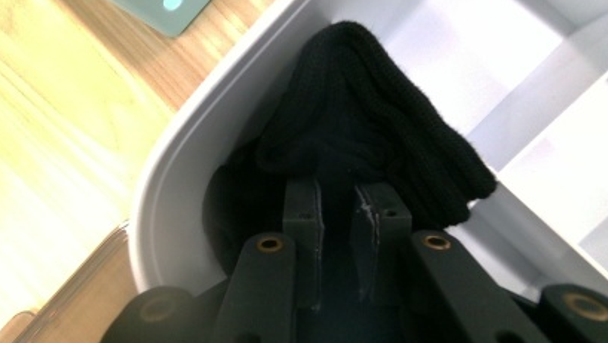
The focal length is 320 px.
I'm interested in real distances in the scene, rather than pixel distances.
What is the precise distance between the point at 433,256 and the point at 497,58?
0.11 metres

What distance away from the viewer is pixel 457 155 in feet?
0.23

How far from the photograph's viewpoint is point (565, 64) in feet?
0.36

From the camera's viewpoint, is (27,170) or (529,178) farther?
(27,170)

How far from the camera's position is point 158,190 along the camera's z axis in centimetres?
7.4

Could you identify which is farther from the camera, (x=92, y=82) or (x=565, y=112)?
(x=92, y=82)

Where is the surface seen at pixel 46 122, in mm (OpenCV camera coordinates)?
(-127, -24, 159)

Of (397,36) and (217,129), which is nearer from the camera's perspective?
(217,129)

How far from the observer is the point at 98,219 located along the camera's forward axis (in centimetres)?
15.8

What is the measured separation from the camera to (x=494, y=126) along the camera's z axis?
4.80 inches

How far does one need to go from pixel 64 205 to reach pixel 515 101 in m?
0.21

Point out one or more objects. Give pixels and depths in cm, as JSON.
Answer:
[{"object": "black knitted sock", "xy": [376, 107], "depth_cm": 7.9}, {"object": "white divided organizer", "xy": [168, 180], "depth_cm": 7.7}]

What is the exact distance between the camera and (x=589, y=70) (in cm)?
8.9

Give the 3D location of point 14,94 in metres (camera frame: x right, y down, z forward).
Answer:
(-0.144, -0.039, 0.160)

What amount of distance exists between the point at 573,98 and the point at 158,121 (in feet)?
0.51

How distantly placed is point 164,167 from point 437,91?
0.11 meters

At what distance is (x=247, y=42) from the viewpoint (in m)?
0.07

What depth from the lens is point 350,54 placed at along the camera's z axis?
8.0 cm
